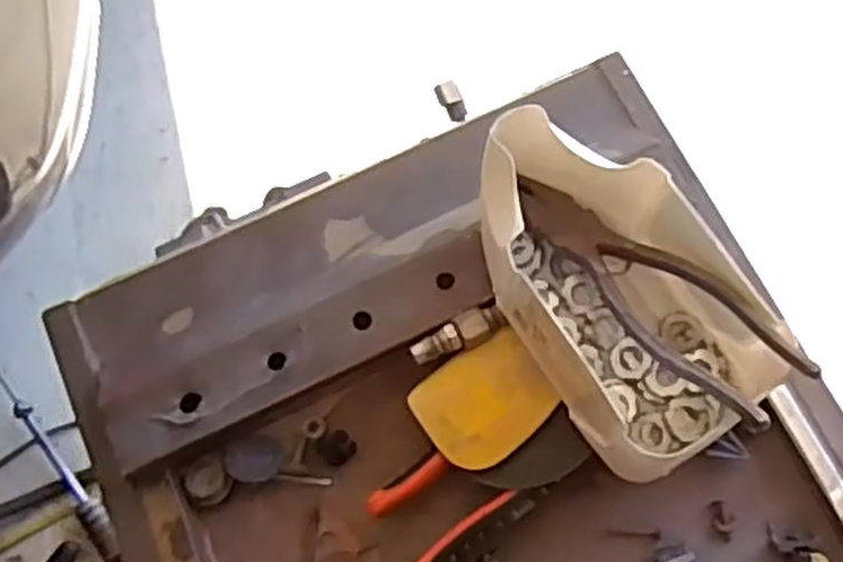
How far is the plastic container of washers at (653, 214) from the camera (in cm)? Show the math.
Endpoints: (495, 119), (732, 429)
True size ~ 19.4 cm
Apparent size = sqrt((732 - 495)**2 + (429 - 119)**2) = 390 px
Focal length ~ 890 px
Distance = focal length * true size / apparent size = 890 * 19.4 / 390 = 44.3 cm
